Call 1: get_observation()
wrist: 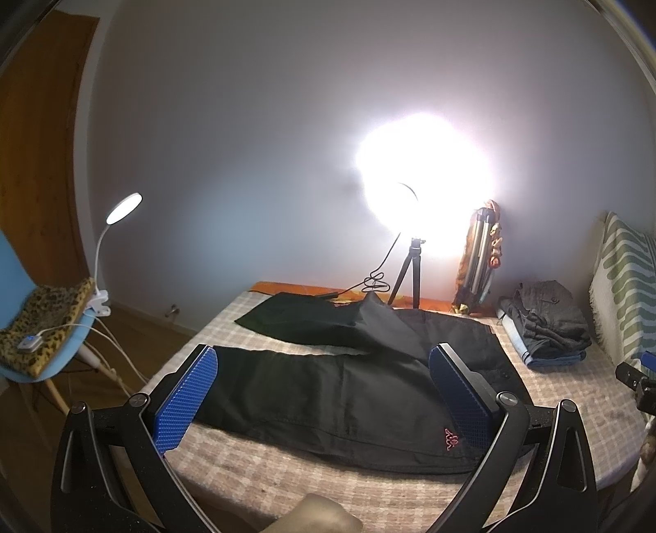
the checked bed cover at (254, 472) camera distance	9.1 in
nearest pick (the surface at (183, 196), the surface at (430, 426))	the surface at (430, 426)
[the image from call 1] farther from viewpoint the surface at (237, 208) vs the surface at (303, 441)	the surface at (237, 208)
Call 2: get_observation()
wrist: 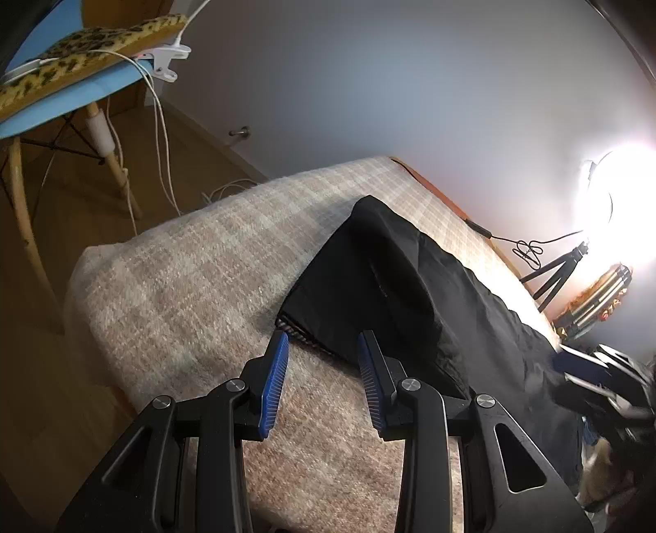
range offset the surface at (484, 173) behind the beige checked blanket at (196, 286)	12.9 in
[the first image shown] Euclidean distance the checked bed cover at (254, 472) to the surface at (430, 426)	9.9 in
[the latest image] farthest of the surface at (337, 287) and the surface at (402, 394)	the surface at (337, 287)
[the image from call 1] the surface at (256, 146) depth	25.3 in
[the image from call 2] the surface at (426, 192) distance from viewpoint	17.7 in
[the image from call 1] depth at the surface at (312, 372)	16.0 in
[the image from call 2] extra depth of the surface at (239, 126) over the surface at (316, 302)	23.1 in
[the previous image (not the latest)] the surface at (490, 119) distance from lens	17.7 in
